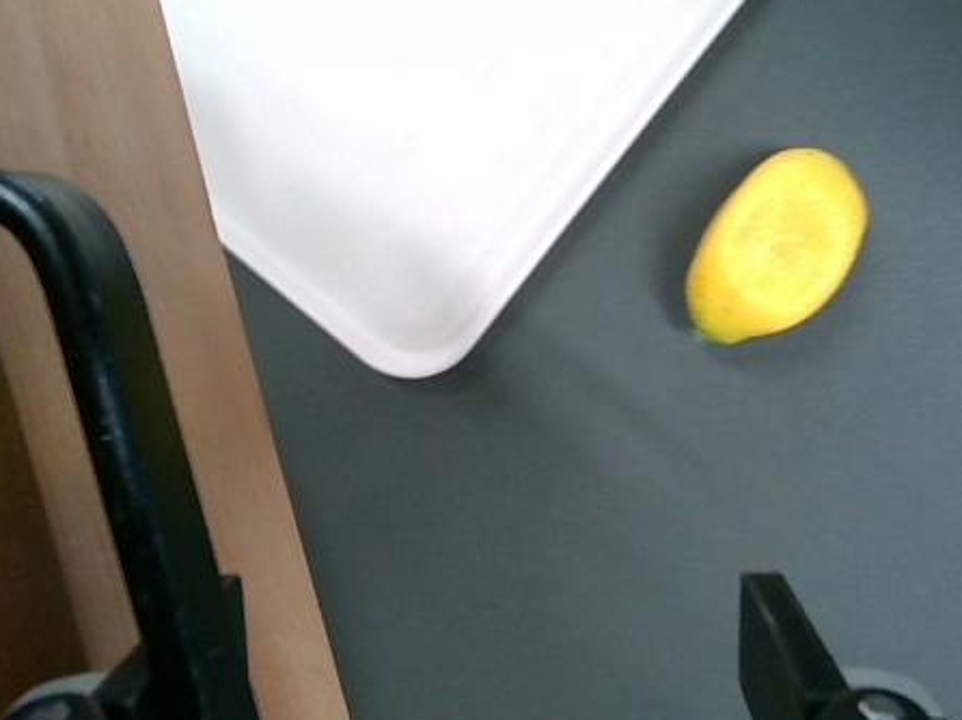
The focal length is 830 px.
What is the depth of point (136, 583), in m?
0.11
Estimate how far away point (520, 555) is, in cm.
38.2
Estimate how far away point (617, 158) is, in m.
0.35
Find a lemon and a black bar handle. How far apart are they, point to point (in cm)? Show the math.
Lemon: pixel (779, 240), depth ≈ 31.4 cm
Black bar handle: pixel (108, 432), depth ≈ 10.7 cm
Difference in the image plane ≈ 15.2 cm
Depth difference = 31.4 - 10.7 = 20.7 cm
Straight-line distance = √(difference in the image plane² + depth difference²) = √(15.2² + 20.7²) = 25.7 cm
